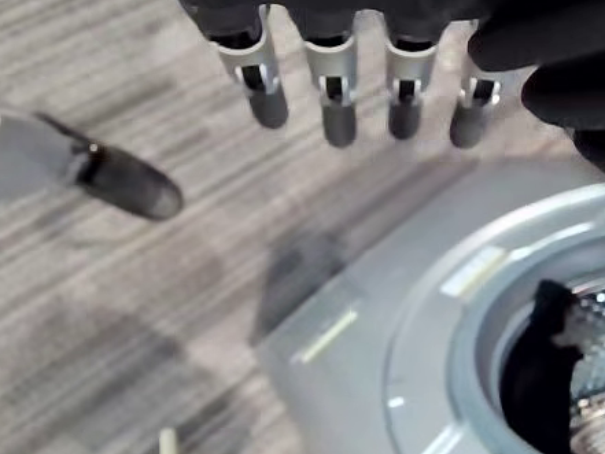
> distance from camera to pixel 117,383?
Close to 611 millimetres.
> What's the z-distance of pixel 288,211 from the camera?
Looks like 669 millimetres.
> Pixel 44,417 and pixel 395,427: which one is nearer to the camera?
Pixel 395,427, I think.
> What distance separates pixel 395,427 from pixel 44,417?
About 470 millimetres apart.
